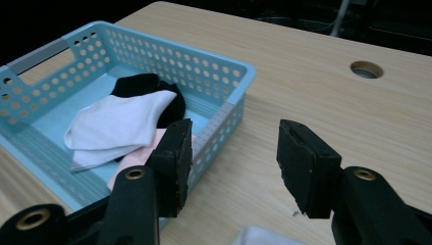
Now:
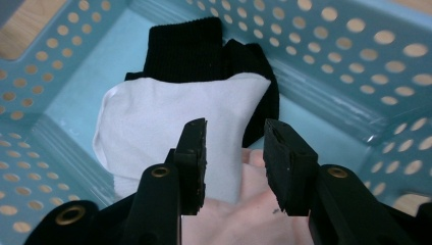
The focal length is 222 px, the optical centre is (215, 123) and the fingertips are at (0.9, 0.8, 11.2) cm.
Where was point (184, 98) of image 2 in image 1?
[129, 102]
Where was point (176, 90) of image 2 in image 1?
[126, 99]
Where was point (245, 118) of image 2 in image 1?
[159, 111]
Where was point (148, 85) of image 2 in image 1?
[110, 98]
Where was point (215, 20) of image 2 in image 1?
[154, 75]
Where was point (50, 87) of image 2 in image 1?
[42, 107]
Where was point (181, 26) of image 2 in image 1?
[135, 76]
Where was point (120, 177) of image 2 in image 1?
[80, 150]
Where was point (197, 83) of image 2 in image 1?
[138, 96]
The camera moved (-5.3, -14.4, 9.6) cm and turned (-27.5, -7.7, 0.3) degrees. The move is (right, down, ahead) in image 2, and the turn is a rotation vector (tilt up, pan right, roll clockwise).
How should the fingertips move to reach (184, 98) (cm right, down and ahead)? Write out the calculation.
Same point in image 1: (129, 102)
Lens distortion: small
Corrected for the turn = (129, 102) rotated by (27.5, 7.7, -0.3) degrees = (150, -16)
Shift in y = -16 − 98 = -114 px
Pixels from centre = -16 − 123 = -139 px
Depth = (focal length × move down − pixels from centre × move ahead) / shift = (222 × (-14.4) − (-139) × 9.6) / (-114) = (-3196.8 − (-1334.4)) / (-114) = -1862.4 / (-114) = 16.3 cm
Right of the camera = (x − centre x) × depth / focal length = (184 − 215) × 16.3 / 222 = -2.3 cm
Down from the camera = (y − centre y) × depth / focal length = (98 − 123) × 16.3 / 222 = -1.8 cm
Offset = (right, down, depth) − fingertips = (-2.3, -1.8, 16.3) − (0.9, 0.8, 11.2) = (-3.2, -2.6, 5.1) cm
Between the fingers? no
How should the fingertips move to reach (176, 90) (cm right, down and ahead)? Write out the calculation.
Same point in image 1: (126, 99)
Lens distortion: small
Corrected for the turn = (126, 99) rotated by (27.5, 7.7, -0.3) degrees = (146, -20)
Shift in y = -20 − 90 = -110 px
Pixels from centre = -20 − 123 = -143 px
Depth = (focal length × move down − pixels from centre × move ahead) / shift = (222 × (-14.4) − (-143) × 9.6) / (-110) = (-3196.8 − (-1372.8)) / (-110) = -1824 / (-110) = 16.6 cm
Right of the camera = (x − centre x) × depth / focal length = (176 − 215) × 16.6 / 222 = -2.9 cm
Down from the camera = (y − centre y) × depth / focal length = (90 − 123) × 16.6 / 222 = -2.5 cm
Offset = (right, down, depth) − fingertips = (-2.9, -2.5, 16.6) − (0.9, 0.8, 11.2) = (-3.8, -3.3, 5.4) cm
Between the fingers? no
